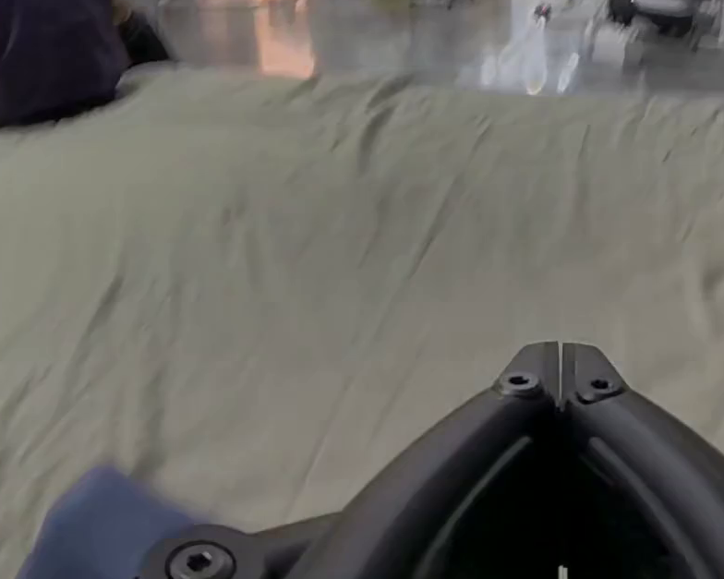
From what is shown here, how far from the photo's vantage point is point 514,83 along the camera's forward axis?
2666mm

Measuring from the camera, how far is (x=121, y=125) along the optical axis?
1.060 meters

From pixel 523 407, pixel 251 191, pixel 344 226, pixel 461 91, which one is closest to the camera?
pixel 523 407

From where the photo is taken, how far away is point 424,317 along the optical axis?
469 mm

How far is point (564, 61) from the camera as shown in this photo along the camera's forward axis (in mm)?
2888

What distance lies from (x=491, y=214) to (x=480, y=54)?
3.139 m

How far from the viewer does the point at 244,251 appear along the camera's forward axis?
1.951ft

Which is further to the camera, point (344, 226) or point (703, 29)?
point (703, 29)

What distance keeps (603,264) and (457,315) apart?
157mm

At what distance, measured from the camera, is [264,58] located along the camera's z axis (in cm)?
383.3

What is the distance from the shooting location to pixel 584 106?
0.842 meters

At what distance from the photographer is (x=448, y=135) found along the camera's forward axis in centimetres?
80.0

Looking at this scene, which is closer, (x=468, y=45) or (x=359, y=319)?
(x=359, y=319)

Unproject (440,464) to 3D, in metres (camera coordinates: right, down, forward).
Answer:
(0.010, 0.027, 0.079)

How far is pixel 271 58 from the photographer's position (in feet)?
12.522

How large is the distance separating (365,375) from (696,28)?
440.5 cm

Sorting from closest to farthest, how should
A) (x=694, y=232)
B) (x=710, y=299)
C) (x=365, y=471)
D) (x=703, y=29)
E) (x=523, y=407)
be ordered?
(x=523, y=407), (x=365, y=471), (x=710, y=299), (x=694, y=232), (x=703, y=29)

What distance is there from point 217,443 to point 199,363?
9.1cm

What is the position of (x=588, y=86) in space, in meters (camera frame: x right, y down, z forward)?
(1.182, -1.066, 2.445)

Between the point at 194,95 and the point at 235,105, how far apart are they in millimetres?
183

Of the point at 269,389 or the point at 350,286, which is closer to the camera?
the point at 269,389

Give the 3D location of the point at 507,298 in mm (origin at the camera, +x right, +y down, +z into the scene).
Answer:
(129, 10, 468)

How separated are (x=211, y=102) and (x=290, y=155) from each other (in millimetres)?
409
